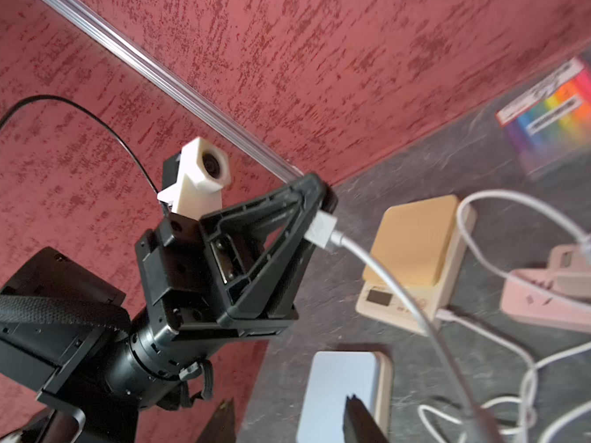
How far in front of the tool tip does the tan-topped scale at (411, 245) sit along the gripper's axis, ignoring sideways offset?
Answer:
309 millimetres
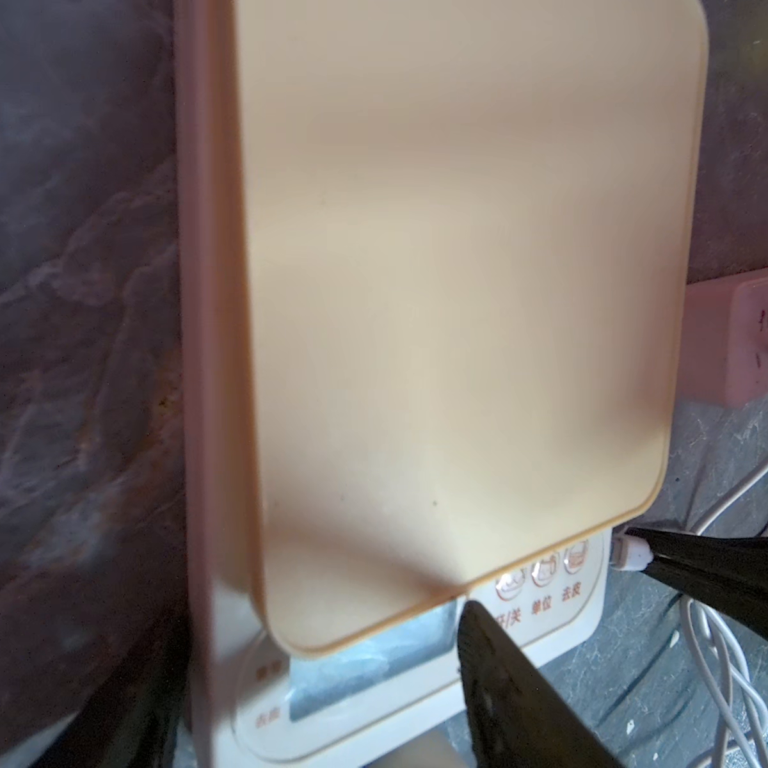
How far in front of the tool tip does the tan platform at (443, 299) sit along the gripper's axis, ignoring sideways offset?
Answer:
17 millimetres
